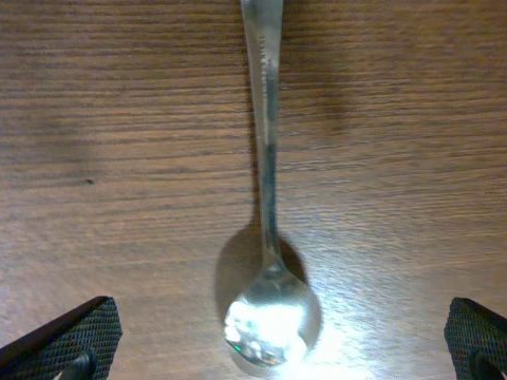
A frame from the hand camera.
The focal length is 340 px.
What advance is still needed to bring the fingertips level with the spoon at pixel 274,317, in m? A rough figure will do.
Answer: Around 0.04m to go.
